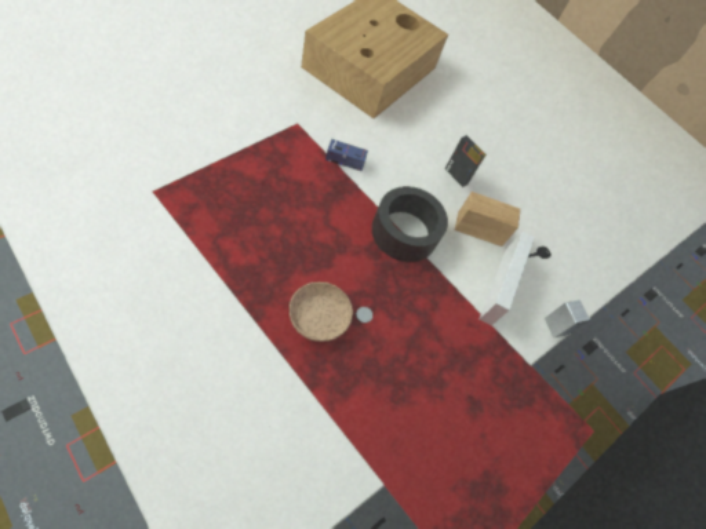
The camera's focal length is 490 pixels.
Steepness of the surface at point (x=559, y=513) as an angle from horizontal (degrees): 90 degrees
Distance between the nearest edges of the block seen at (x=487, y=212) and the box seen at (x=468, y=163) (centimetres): 5.4 cm
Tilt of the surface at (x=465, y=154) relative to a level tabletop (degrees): 89 degrees
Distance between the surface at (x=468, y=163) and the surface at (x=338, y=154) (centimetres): 20.9 cm
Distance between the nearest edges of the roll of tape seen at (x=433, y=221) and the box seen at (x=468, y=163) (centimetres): 9.6 cm
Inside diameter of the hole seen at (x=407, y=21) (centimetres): 4.6 cm
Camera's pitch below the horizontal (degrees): 59 degrees
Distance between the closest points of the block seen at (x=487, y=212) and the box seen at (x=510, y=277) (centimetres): 0.7 cm
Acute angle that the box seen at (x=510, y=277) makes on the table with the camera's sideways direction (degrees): 64 degrees
